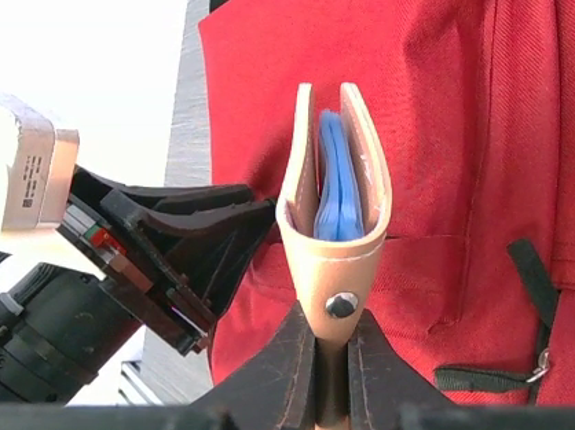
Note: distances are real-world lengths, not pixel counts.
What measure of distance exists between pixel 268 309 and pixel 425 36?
0.610ft

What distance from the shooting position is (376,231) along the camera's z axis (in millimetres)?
98

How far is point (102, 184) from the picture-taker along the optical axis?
263 millimetres

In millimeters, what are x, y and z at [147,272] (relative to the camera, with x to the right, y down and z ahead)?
(-63, 27, 253)

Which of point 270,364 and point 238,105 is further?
point 238,105

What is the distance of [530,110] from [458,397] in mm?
124

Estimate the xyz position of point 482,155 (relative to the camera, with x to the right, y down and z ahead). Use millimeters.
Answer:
(81, -25, 219)

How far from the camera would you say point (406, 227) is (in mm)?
229

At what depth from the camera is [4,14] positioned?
713mm

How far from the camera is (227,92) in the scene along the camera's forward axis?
14.36 inches

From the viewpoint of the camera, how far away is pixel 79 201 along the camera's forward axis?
0.791ft

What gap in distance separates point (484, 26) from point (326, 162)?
5.44 inches

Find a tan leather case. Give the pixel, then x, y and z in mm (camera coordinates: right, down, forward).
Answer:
(339, 271), at (10, 11, 100)

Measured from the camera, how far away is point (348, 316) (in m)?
0.109

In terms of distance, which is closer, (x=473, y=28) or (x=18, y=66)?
(x=473, y=28)

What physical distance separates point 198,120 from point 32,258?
1.612 ft

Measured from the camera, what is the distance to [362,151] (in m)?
0.113

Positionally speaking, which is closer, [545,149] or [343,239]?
[343,239]
